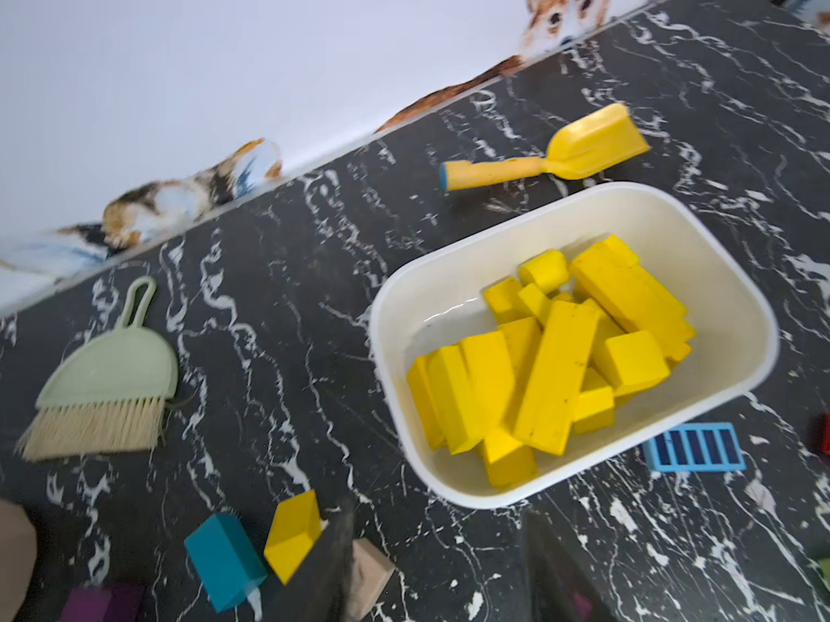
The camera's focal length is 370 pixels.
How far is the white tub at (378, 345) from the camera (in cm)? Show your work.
Actual span ≈ 24.1 cm
Opposite edges: (392, 415), (731, 256)
Span in pixels = √((731 − 392)² + (415 − 256)²) = 374 px
Depth = focal length × actual span ÷ span in pixels = 370 × 24.1 ÷ 374 = 23.8 cm
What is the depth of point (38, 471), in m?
0.30
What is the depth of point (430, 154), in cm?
40.4
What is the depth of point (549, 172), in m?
0.37
